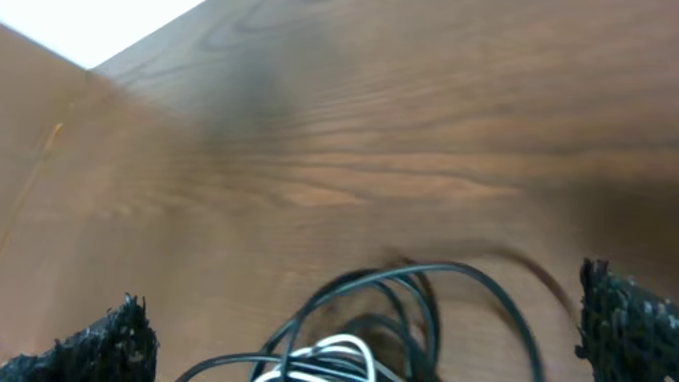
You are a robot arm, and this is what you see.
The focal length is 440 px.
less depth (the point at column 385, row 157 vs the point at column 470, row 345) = the point at column 470, row 345
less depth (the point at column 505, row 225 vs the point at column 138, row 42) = the point at column 505, row 225
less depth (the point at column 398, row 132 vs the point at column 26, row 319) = the point at column 398, row 132
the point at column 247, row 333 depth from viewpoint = 0.32 m
